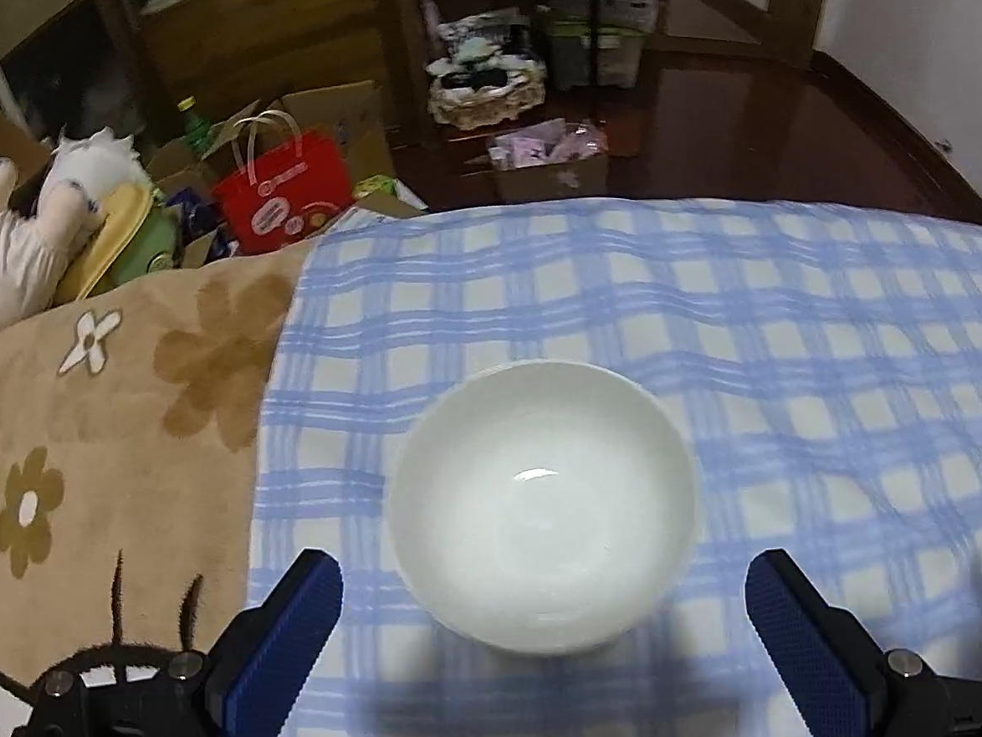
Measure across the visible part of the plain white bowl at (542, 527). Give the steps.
Actual size ≈ 13.6 cm
Opposite edges: (383, 507), (698, 507)
Size in pixels = 698 − 383 = 315 px
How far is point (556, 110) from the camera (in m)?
1.14
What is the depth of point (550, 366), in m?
0.24
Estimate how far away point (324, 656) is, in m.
0.23
